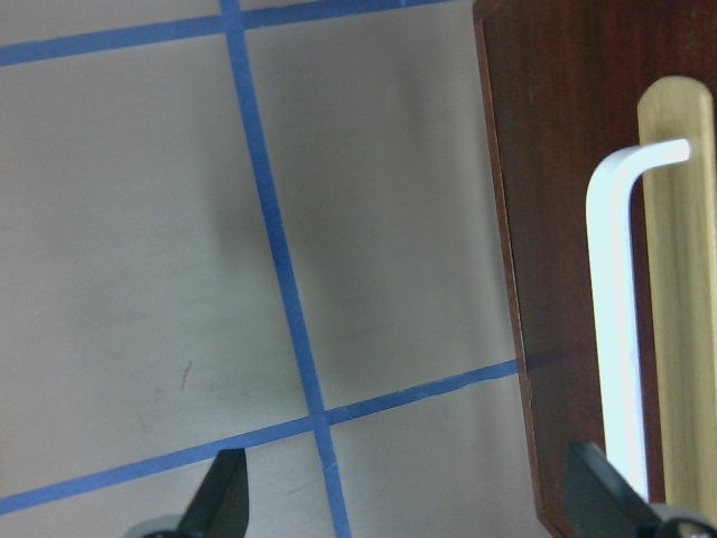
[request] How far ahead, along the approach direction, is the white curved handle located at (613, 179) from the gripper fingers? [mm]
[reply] 19 mm
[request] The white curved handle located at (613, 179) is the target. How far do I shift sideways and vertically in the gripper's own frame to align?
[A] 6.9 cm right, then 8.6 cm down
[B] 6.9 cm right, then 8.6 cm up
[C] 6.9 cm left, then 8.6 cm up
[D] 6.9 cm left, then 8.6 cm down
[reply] B
